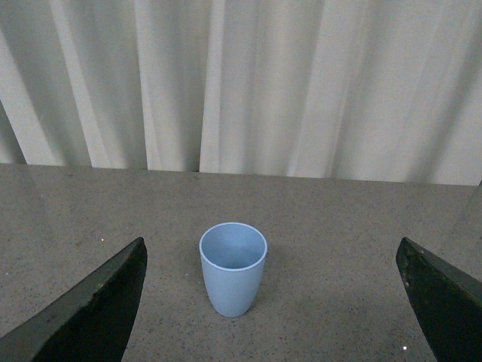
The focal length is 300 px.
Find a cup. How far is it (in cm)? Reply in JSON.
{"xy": [233, 248], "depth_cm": 39.4}
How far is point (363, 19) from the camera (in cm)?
51.1
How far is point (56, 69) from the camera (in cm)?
59.9
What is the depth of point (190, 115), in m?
0.646
